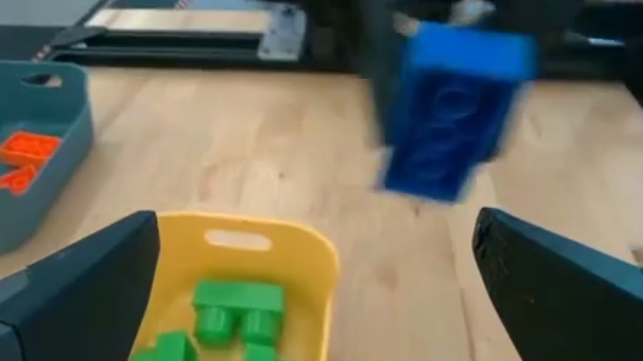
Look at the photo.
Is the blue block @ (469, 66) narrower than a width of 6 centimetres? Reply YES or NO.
YES
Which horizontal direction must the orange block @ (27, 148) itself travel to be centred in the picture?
right
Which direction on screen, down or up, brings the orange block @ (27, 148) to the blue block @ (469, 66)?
up
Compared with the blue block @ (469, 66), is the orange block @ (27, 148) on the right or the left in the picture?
left
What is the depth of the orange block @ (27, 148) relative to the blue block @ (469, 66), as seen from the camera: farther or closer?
farther
